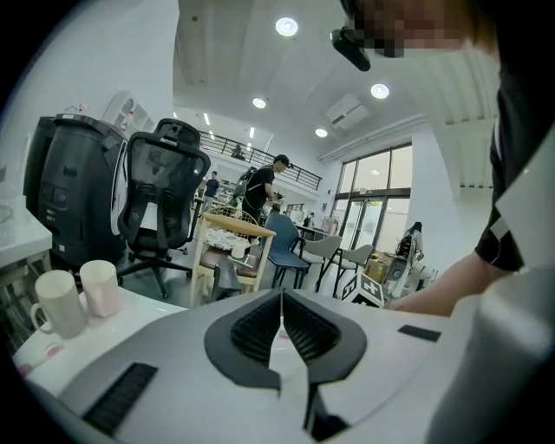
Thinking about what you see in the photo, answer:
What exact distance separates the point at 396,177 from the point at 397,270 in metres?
3.066

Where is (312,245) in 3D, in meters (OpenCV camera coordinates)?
(0.351, 0.230, 1.356)

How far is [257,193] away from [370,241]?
158.50 inches

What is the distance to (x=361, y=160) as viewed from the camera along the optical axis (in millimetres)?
4905

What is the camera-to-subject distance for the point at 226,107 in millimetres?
4420

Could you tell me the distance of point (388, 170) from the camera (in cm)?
352.6

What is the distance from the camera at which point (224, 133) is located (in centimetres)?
525.9

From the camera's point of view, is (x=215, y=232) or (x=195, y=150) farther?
(x=215, y=232)

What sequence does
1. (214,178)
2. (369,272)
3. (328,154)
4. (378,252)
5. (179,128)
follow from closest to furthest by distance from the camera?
(179,128)
(369,272)
(378,252)
(214,178)
(328,154)

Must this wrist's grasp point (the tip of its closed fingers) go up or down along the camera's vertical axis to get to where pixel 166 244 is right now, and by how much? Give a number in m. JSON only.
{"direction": "down", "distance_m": 0.077}

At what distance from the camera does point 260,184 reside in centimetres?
150.9

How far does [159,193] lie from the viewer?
0.628 m

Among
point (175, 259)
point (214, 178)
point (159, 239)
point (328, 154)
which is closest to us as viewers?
point (159, 239)

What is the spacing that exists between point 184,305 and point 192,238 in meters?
0.535

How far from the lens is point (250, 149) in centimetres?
555.3

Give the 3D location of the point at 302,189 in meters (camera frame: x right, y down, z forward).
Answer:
(1.127, -1.722, 6.329)

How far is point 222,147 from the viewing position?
208.29 inches

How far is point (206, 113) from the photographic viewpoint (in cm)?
446.2

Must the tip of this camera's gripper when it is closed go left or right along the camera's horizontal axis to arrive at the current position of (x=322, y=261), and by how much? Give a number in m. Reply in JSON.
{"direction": "right", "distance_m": 0.526}

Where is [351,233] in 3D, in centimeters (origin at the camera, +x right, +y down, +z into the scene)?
(269.5, 35.6, 454.6)

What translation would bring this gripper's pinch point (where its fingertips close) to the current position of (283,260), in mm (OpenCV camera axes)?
(25, 273, 1039)

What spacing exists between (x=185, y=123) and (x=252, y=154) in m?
5.657

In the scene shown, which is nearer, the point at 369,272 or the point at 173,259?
the point at 173,259

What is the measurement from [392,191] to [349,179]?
7.242ft

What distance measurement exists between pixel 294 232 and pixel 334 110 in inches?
202.61

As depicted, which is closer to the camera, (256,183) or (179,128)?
(179,128)

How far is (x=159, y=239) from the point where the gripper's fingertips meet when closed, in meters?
0.892
